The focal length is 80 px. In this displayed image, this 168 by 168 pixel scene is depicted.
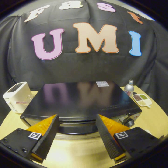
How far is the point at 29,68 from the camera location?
22.50 inches

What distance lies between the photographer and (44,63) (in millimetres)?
572

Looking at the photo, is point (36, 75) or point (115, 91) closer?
point (115, 91)

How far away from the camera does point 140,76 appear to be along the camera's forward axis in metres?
0.698

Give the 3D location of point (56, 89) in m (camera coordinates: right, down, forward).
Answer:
(-0.103, 0.024, 0.268)

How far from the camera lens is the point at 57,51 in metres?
0.536

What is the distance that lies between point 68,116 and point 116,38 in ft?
2.346

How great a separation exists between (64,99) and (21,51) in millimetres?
726

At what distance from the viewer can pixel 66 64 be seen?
59.7 cm

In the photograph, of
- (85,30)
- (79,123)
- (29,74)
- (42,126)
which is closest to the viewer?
(42,126)

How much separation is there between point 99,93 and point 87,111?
92 mm

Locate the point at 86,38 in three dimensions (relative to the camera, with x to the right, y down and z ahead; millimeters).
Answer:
(23, -405, 499)

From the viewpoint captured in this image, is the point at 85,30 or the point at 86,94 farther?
the point at 85,30

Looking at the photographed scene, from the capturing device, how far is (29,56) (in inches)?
20.39

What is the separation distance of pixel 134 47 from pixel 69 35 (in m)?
0.611

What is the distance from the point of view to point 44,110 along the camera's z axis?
0.553 feet

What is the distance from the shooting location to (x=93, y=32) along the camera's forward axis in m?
0.473
